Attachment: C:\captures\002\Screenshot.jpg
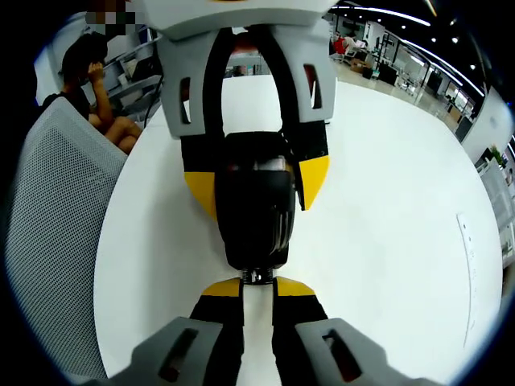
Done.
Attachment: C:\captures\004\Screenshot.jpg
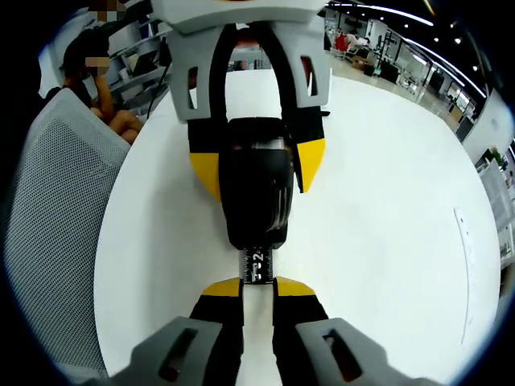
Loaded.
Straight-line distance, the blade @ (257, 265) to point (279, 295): 0.046 m.
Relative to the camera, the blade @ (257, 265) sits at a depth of 0.123 m.
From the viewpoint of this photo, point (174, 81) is 0.077 m away.
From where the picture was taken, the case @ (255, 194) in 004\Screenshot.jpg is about 0.091 m away.
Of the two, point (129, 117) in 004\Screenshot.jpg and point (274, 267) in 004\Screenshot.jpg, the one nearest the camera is point (274, 267) in 004\Screenshot.jpg.
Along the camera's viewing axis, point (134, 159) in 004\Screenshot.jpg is 0.205 m out.
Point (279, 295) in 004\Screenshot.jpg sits 0.079 m from the camera.
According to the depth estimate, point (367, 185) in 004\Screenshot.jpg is 0.174 m from the camera.
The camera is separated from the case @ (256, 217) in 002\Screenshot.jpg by 0.085 m.
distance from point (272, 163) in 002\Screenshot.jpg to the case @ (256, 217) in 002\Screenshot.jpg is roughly 0.028 m
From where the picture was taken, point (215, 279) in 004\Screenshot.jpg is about 0.130 m away.
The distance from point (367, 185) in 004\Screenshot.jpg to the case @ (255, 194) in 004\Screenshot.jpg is 0.155 m.
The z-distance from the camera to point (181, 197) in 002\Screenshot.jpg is 0.173 m.
